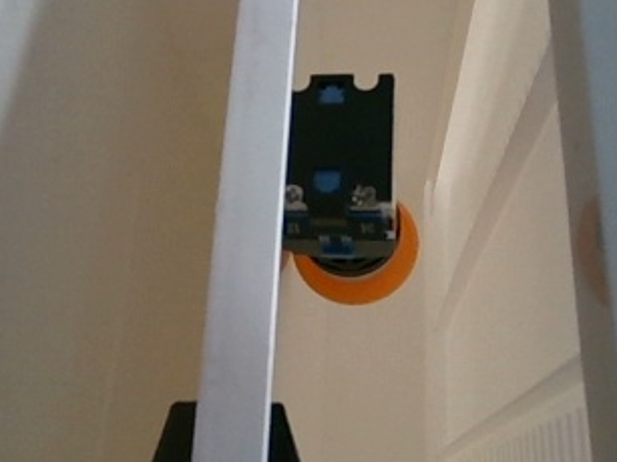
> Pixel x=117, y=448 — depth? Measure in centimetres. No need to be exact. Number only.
26
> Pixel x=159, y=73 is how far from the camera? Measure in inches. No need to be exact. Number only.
12
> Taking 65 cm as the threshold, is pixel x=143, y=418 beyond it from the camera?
No.
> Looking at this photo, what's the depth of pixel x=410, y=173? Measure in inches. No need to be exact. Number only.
17
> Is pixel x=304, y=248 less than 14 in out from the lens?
Yes.
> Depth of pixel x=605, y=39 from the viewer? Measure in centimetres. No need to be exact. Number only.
15
